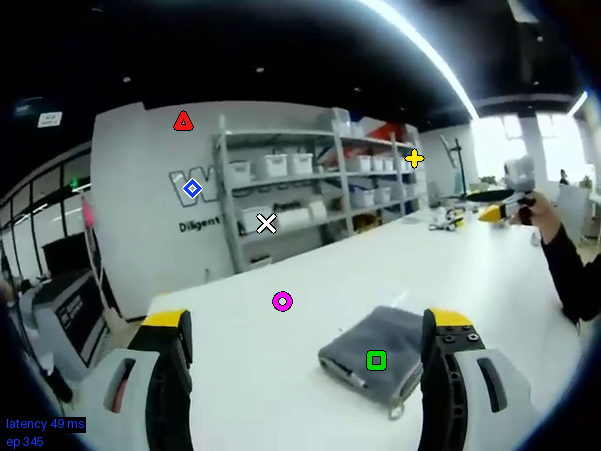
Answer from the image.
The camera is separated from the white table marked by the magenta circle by 0.6 meters.
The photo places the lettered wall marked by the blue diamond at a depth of 2.2 meters.
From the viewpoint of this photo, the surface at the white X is 2.4 meters away.
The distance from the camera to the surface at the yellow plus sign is 4.2 meters.
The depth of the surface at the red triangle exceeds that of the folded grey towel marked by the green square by 1.8 meters.
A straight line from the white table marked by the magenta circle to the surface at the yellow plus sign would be 4.9 meters long.
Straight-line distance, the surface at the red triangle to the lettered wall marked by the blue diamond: 1.0 meters.
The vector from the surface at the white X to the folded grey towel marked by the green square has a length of 2.2 meters.
